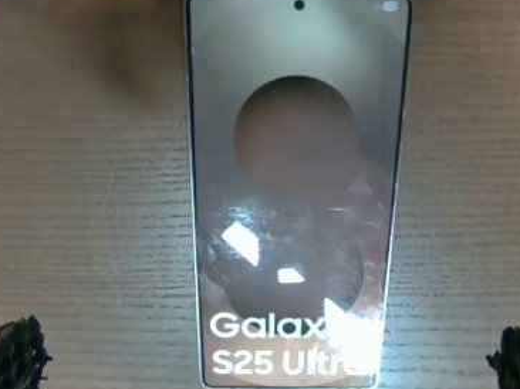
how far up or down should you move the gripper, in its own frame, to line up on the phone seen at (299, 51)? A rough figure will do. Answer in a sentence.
In the tool frame, the vertical correction needed to align with the phone seen at (299, 51) is 5 cm up.
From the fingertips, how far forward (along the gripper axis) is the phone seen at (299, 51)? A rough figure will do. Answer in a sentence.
Along the tool axis, the phone seen at (299, 51) sits beyond the tool tip by 9 cm.
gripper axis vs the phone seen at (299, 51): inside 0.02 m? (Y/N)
N.
